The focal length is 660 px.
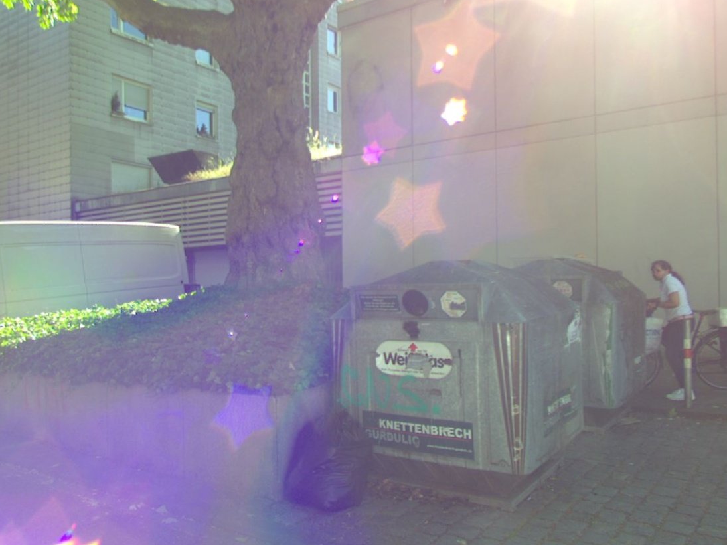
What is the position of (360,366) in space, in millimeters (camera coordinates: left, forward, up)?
(40, 4905, -673)

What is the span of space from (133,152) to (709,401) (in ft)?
61.0

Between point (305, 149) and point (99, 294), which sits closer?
point (305, 149)

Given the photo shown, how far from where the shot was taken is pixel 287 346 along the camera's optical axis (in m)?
5.67

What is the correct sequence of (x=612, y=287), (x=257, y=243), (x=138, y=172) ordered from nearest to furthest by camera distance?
(x=612, y=287) < (x=257, y=243) < (x=138, y=172)

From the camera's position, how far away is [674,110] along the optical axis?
11.3m

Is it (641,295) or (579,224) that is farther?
(579,224)

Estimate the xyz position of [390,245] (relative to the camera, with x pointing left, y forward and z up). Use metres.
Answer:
(-0.50, 13.70, 0.52)

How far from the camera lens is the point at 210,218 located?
650 inches

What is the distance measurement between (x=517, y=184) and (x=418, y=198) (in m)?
1.92

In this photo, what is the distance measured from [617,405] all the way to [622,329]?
678 mm

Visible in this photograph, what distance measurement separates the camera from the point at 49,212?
1988 cm

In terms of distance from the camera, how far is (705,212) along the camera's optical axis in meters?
11.0

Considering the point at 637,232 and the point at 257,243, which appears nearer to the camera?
the point at 257,243

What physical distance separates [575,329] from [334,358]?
1829 millimetres

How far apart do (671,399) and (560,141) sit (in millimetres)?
5335

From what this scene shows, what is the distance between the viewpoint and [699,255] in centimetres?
1101

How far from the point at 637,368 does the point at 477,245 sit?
5.96 metres

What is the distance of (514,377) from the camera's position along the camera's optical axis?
14.1 ft

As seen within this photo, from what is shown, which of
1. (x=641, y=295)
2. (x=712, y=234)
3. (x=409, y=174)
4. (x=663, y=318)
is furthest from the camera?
(x=409, y=174)

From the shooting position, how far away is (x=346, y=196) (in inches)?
562

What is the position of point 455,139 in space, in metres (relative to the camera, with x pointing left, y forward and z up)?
(-1.68, 13.04, 2.44)

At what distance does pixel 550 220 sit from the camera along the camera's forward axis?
12.1m
